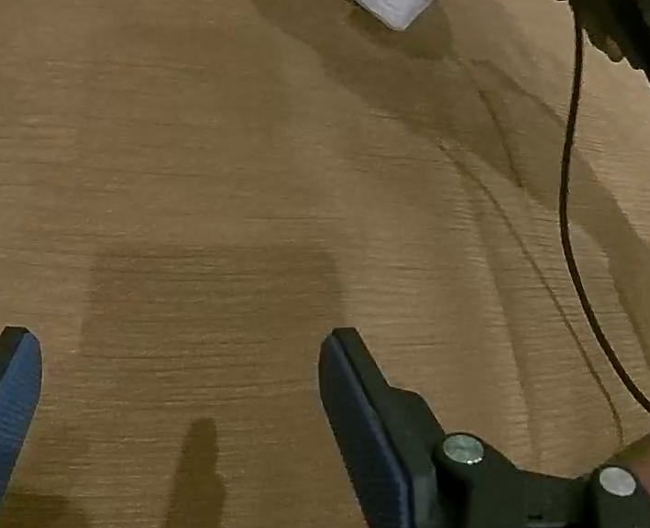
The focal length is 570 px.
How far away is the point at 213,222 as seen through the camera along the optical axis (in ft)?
0.717

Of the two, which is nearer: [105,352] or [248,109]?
[105,352]

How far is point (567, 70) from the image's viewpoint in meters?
0.398

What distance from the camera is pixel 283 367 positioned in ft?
0.678

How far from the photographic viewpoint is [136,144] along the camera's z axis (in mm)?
217

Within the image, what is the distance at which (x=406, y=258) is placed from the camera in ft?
0.832

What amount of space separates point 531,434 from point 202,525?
0.509ft

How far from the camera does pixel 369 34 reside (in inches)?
12.10

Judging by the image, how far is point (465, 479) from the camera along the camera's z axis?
8.1cm

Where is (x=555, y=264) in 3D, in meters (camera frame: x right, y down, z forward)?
(0.130, 0.004, 0.299)

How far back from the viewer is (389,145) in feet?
0.910

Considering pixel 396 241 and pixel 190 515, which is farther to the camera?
pixel 396 241

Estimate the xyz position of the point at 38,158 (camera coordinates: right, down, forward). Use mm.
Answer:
(-110, -40, 195)

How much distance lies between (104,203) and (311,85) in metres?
0.124

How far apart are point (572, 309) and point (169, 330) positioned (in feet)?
0.710

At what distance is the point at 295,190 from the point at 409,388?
0.097 metres

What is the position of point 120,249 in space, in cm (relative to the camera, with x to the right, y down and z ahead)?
(-7.4, -0.4, 19.6)

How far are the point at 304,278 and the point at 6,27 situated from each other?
0.579ft

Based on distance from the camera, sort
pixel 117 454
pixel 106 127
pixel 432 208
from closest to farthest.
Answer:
pixel 117 454 < pixel 106 127 < pixel 432 208

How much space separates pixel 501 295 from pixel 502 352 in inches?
1.14

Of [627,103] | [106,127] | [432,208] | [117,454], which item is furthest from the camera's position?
[627,103]

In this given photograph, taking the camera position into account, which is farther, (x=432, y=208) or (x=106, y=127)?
(x=432, y=208)

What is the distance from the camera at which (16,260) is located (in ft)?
0.579
